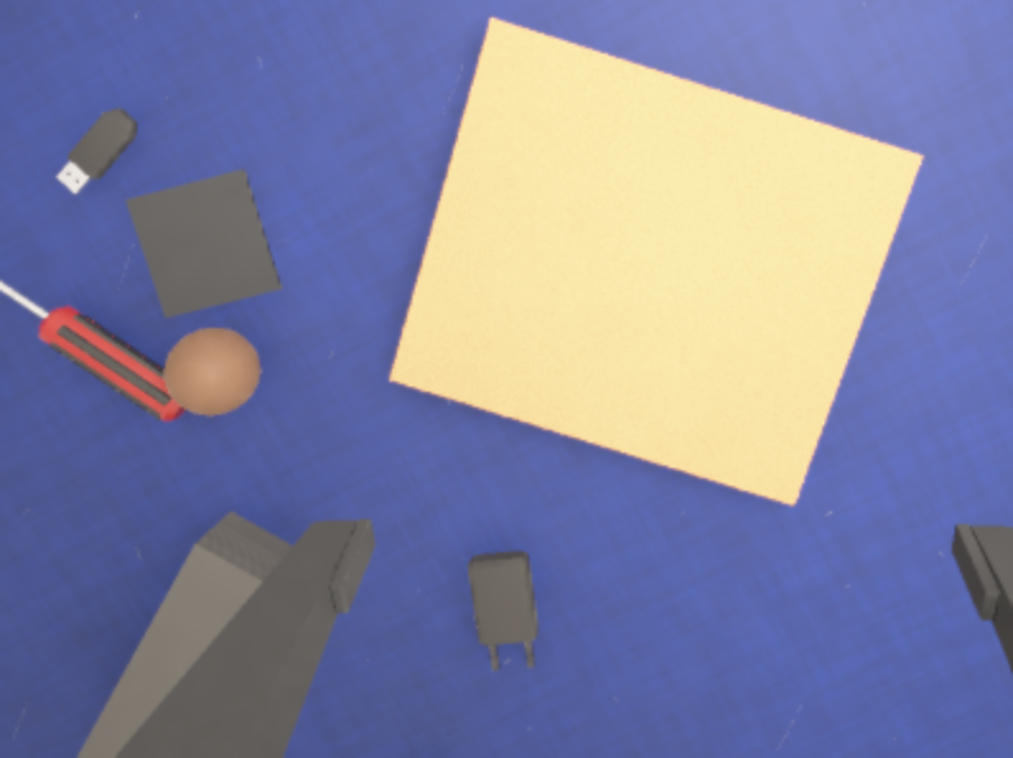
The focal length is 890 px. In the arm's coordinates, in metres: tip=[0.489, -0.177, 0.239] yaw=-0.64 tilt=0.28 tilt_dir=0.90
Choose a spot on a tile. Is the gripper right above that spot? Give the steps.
Tile: pixel (204, 242)
Where the gripper would land: (653, 257)
Error right in the image ≈ -0.225 m
Error up in the image ≈ 0.004 m
Image right, in the arm's axes = (cos(yaw), sin(yaw)) = (cos(-0.64), sin(-0.64)) = (0.802, -0.597)
Image up, in the arm's axes = (-sin(yaw), cos(yaw)) = (0.597, 0.802)
Move = error right * image right + error up * image up = -0.225 * (0.802, -0.597) + 0.004 * (0.597, 0.802) = (-0.178, 0.138) m
Target = tip + move = (0.489, -0.177) + (-0.178, 0.138) = (0.311, -0.039) m
Length of the move = sqrt((-0.178)^2 + 0.138^2) = 0.225 m
Lined up (within 0.02 m)? 0.225 >= 0.02, so no
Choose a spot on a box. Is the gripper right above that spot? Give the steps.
Box: pixel (650, 263)
Where the gripper would land: (653, 257)
Error right in the image ≈ -0.002 m
Error up in the image ≈ -0.003 m
Image right, in the arm's axes = (cos(yaw), sin(yaw)) = (cos(-0.64), sin(-0.64)) = (0.802, -0.597)
Image up, in the arm's axes = (-sin(yaw), cos(yaw)) = (0.597, 0.802)
Move = error right * image right + error up * image up = -0.002 * (0.802, -0.597) + (-0.003) * (0.597, 0.802) = (-0.003, -0.001) m
Target = tip + move = (0.489, -0.177) + (-0.003, -0.001) = (0.486, -0.178) m
Length of the move = sqrt((-0.003)^2 + (-0.001)^2) = 0.003 m
Lined up (within 0.02 m)? 0.003 < 0.02, so yes
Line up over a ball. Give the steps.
Ball: pixel (212, 372)
Where the gripper would land: (653, 257)
Error right in the image ≈ -0.207 m
Error up in the image ≈ -0.052 m
Image right, in the arm's axes = (cos(yaw), sin(yaw)) = (cos(-0.64), sin(-0.64)) = (0.802, -0.597)
Image up, in the arm's axes = (-sin(yaw), cos(yaw)) = (0.597, 0.802)
Move = error right * image right + error up * image up = -0.207 * (0.802, -0.597) + (-0.052) * (0.597, 0.802) = (-0.197, 0.082) m
Target = tip + move = (0.489, -0.177) + (-0.197, 0.082) = (0.292, -0.095) m
Length of the move = sqrt((-0.197)^2 + 0.082^2) = 0.213 m
Lined up to begin with (within 0.02 m)? 0.213 >= 0.02, so no
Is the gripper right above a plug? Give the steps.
Plug: pixel (97, 148)
Where the gripper would land: (653, 257)
Error right in the image ≈ -0.271 m
Error up in the image ≈ 0.051 m
Image right, in the arm's axes = (cos(yaw), sin(yaw)) = (cos(-0.64), sin(-0.64)) = (0.802, -0.597)
Image up, in the arm's axes = (-sin(yaw), cos(yaw)) = (0.597, 0.802)
Move = error right * image right + error up * image up = -0.271 * (0.802, -0.597) + 0.051 * (0.597, 0.802) = (-0.187, 0.203) m
Target = tip + move = (0.489, -0.177) + (-0.187, 0.203) = (0.302, 0.026) m
Length of the move = sqrt((-0.187)^2 + 0.203^2) = 0.276 m
Lined up (within 0.02 m)? 0.276 >= 0.02, so no
